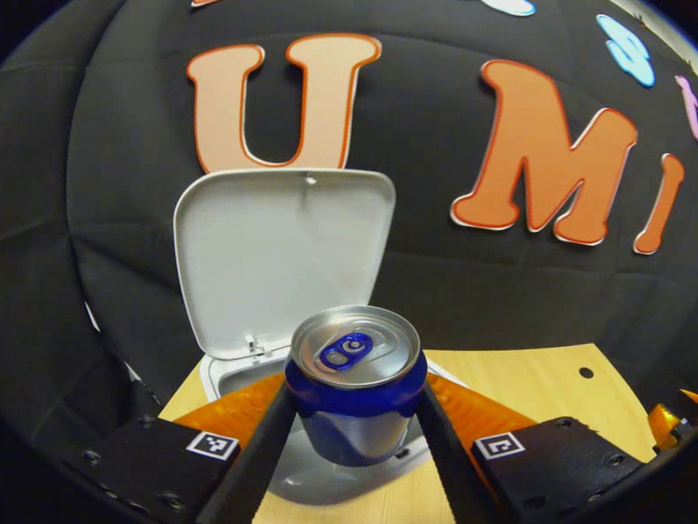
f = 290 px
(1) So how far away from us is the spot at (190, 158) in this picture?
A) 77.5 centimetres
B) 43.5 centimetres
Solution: B)
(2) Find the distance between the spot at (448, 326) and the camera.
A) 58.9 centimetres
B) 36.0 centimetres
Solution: A)
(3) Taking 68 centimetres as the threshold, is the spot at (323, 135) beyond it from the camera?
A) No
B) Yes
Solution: A)
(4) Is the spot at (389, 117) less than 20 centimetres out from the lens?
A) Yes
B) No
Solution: B)
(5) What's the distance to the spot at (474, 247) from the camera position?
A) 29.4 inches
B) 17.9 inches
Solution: B)
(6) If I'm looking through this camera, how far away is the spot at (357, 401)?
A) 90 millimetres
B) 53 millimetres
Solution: A)
